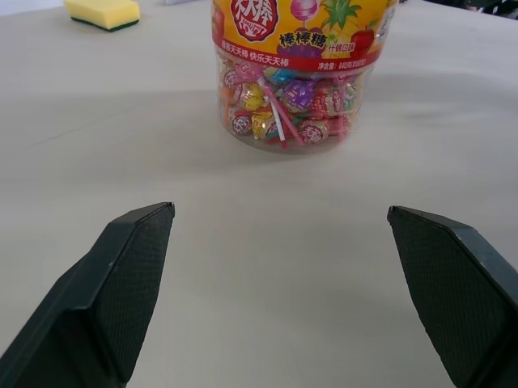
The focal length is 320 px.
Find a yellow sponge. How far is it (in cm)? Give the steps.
Pixel: (110, 15)
Edges: (70, 15), (139, 15)
Span in pixels = 139 − 70 = 69 px
Actual span ≈ 10.0 cm
Distance = focal length × actual span ÷ span in pixels = 320 × 10.0 ÷ 69 = 46.4 cm
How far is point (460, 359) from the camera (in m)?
0.067
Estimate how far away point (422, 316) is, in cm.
8.2
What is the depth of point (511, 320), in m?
0.056
